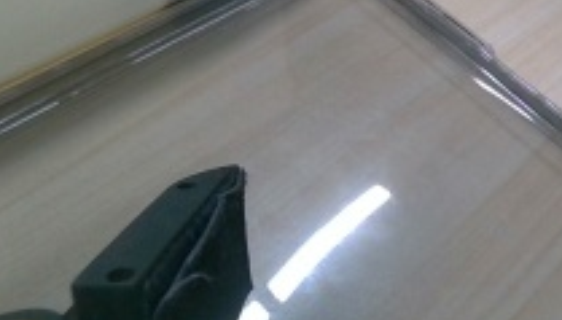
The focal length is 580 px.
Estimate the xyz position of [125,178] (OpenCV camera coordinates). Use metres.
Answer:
(-0.040, 0.005, 0.164)

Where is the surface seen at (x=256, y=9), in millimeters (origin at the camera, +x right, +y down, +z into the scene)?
(-7, -50, 199)

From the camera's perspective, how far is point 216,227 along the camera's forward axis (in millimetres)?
87

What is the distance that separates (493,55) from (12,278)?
0.155 metres

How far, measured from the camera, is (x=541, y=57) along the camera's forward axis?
0.194m

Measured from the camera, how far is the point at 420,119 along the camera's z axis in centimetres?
17.7

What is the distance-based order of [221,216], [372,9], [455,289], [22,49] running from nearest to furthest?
[221,216]
[455,289]
[22,49]
[372,9]

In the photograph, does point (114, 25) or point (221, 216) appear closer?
point (221, 216)

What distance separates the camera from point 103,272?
71mm

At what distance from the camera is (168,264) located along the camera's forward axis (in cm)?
7.3

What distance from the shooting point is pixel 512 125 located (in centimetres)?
17.6

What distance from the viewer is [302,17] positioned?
0.198 meters

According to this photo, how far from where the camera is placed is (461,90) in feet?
0.602

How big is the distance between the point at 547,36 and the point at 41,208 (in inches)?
6.73

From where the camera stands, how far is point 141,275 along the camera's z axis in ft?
0.227

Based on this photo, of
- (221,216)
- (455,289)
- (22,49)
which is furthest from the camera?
(22,49)

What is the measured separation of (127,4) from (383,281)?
0.358 feet

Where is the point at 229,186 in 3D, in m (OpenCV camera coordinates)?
(-0.008, 0.004, 0.095)

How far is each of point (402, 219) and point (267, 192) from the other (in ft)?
0.123

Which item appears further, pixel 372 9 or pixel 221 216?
pixel 372 9

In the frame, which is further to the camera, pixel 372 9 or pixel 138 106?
pixel 372 9

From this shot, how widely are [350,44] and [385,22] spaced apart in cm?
1.7
